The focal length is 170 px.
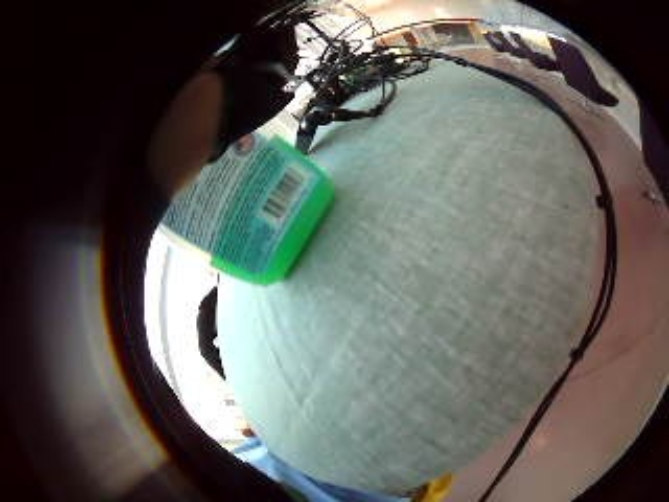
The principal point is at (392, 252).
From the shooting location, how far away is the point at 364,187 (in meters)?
0.080

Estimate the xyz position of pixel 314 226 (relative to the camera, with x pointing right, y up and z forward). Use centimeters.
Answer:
(-4.7, 1.6, 9.6)

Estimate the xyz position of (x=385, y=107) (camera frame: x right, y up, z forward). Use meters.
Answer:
(-0.006, 0.128, 0.115)

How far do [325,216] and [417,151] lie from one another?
0.060 m

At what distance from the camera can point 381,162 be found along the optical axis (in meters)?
0.081

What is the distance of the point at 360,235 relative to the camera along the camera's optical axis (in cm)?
6.9

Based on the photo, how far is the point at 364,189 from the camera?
7.9cm

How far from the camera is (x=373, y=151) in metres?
0.090

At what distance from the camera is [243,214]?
6.5cm

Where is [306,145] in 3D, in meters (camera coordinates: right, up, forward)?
(-0.109, 0.136, 0.171)

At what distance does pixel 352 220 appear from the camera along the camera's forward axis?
0.075 meters

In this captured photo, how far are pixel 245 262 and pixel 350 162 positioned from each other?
3.52 inches

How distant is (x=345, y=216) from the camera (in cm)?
8.0

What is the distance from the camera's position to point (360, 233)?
69 mm
